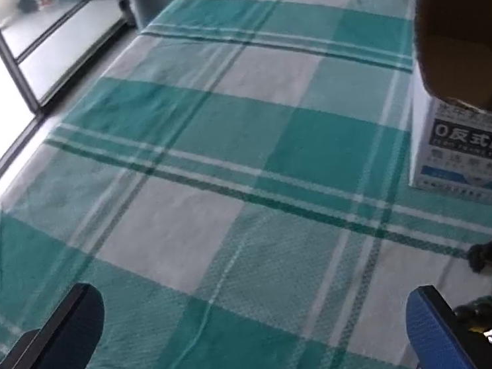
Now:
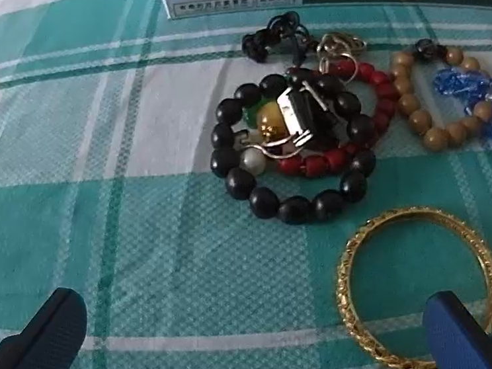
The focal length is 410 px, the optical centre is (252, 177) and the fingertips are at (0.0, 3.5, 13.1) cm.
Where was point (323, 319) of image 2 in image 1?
out of view
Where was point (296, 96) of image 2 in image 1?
out of view
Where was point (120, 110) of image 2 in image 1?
[353, 280]
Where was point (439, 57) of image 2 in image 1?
out of view
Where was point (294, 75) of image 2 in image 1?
out of view
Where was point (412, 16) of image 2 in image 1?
out of view
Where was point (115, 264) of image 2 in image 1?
out of view
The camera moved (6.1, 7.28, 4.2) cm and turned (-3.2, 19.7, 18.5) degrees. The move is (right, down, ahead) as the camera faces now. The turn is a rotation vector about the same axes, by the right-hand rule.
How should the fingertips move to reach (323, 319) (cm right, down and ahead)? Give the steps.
In image 1: out of view, so can't triangulate
Estimated depth ≈ 13.9 cm
Right of the camera ≈ 2.5 cm
Down from the camera ≈ 5.1 cm
Offset = (right, down, depth) − fingertips = (2.5, 5.1, 13.9) − (0.0, 3.5, 13.1) = (2.5, 1.6, 0.8) cm
Between the fingers? maybe
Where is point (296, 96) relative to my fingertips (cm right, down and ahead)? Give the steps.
In image 1: out of view, so can't triangulate
Estimated depth ≈ 16.7 cm
Right of the camera = (x − centre x) × depth / focal length = (296 − 252) × 16.7 / 410 = 1.8 cm
Down from the camera = (y − centre y) × depth / focal length = (96 − 177) × 16.7 / 410 = -3.3 cm
Offset = (right, down, depth) − fingertips = (1.8, -3.3, 16.7) − (0.0, 3.5, 13.1) = (1.8, -6.8, 3.6) cm
Between the fingers? no
